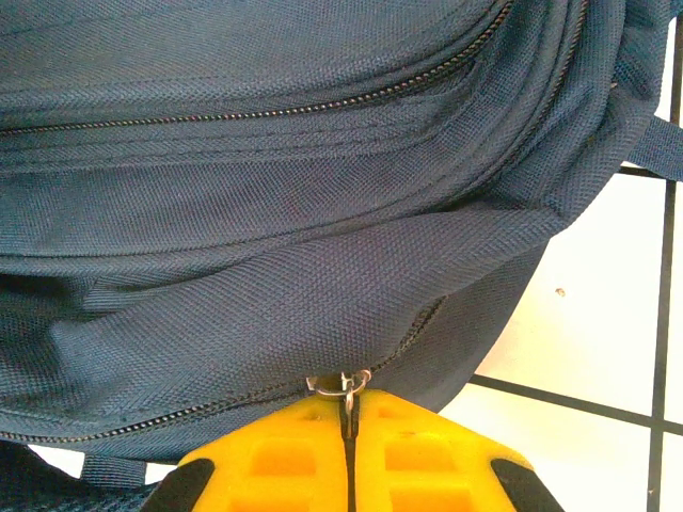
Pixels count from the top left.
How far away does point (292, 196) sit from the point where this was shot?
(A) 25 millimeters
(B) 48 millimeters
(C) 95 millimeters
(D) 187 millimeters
C
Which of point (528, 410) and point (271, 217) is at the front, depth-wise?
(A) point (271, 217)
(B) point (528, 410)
A
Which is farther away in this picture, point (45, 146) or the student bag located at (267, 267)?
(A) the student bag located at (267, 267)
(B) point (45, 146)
B
